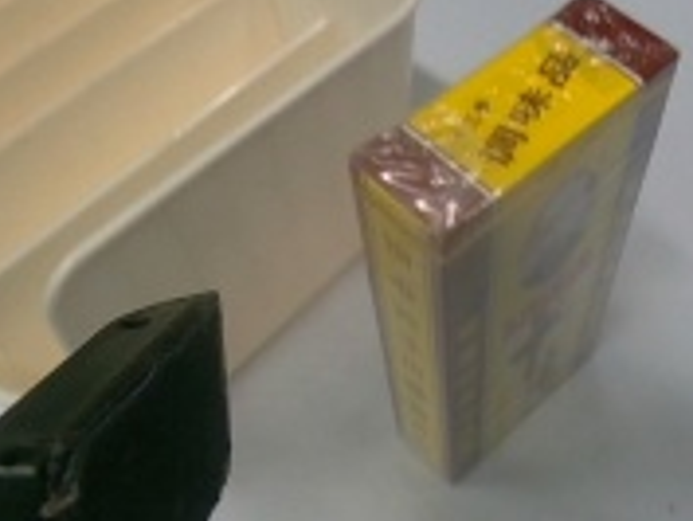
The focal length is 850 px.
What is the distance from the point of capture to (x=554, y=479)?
0.748 feet

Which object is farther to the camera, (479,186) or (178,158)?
(178,158)

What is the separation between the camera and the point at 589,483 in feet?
0.74

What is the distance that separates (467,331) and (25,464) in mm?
106

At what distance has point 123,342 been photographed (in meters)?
0.09

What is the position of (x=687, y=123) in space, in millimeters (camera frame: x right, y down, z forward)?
(121, -49, 292)

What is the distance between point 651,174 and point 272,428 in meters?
0.15

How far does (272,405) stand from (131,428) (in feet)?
0.58

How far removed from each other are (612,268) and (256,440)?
0.369 ft

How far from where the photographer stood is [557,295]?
186 millimetres

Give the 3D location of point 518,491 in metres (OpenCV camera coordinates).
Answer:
(0.048, 0.064, 0.228)

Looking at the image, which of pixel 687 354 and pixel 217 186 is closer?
pixel 217 186

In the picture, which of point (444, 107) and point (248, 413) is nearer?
point (444, 107)

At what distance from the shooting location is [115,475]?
0.245 ft

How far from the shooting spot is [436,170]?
0.454 feet

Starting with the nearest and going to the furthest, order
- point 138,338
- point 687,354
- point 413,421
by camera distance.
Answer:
1. point 138,338
2. point 413,421
3. point 687,354

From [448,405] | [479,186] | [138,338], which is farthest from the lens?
[448,405]

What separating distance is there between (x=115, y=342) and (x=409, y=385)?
0.386 feet

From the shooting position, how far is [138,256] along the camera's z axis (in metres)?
0.18

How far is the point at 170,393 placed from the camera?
0.277ft

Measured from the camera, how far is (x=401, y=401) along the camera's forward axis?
8.42 inches

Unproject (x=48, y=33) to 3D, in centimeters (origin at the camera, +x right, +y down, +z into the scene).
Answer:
(-8.8, -6.8, 27.4)
